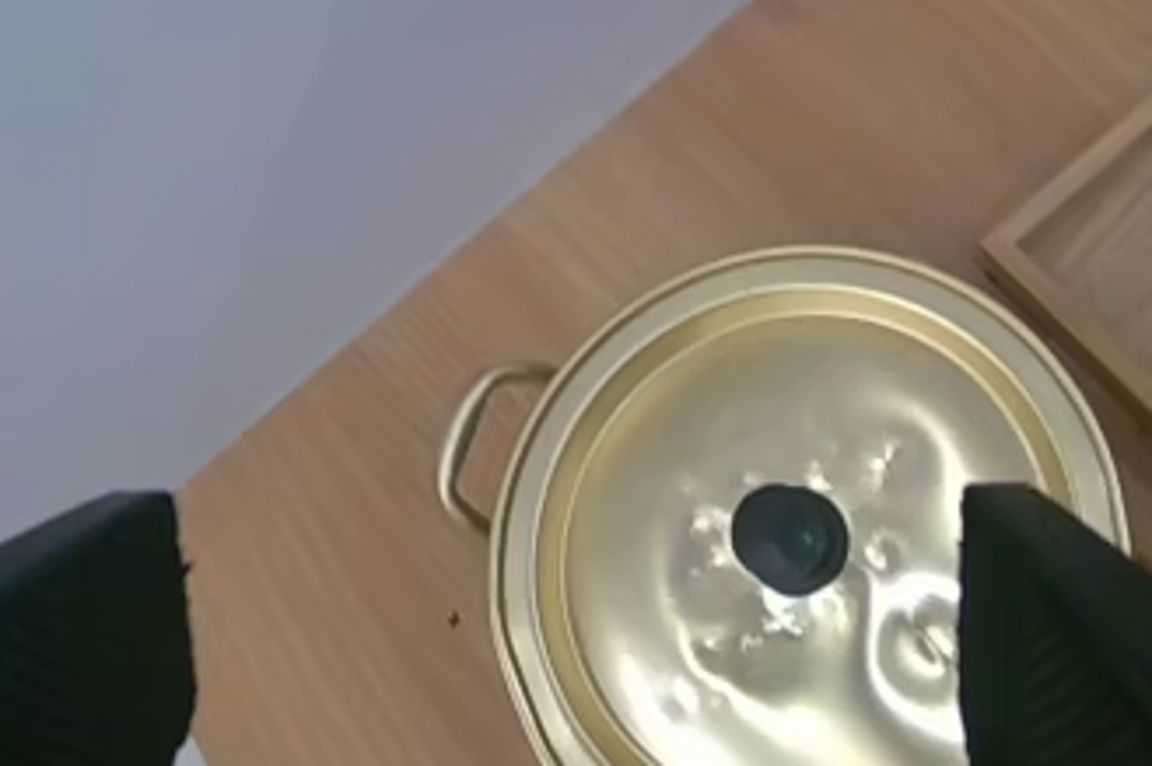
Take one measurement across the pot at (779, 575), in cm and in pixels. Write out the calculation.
Actual size ≈ 16.9 cm
Edge pixels: (522, 720), (1100, 437)
Size in pixels = sqrt((1100 - 522)^2 + (720 - 437)^2) = 644 px
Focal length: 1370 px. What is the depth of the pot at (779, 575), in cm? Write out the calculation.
Depth = focal length * actual size / size in pixels = 1370 * 16.9 / 644 = 36.0 cm
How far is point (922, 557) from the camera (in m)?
0.350
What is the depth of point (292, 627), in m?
0.478
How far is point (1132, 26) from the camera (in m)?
0.480
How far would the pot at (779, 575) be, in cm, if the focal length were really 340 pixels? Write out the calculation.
Depth = focal length * actual size / size in pixels = 340 * 16.9 / 644 = 8.9 cm
